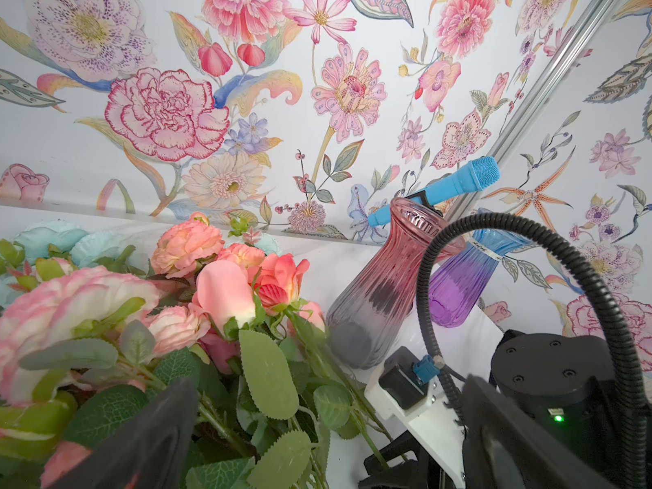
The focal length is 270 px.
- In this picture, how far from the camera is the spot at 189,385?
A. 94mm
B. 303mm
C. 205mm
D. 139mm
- A.
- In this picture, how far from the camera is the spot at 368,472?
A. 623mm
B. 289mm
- B.
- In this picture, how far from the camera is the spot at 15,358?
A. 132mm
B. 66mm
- A.
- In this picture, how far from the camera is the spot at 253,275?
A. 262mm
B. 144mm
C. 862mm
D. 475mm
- A.
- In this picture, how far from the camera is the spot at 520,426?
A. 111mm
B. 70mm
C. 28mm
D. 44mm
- B.
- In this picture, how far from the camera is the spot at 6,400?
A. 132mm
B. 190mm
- A.
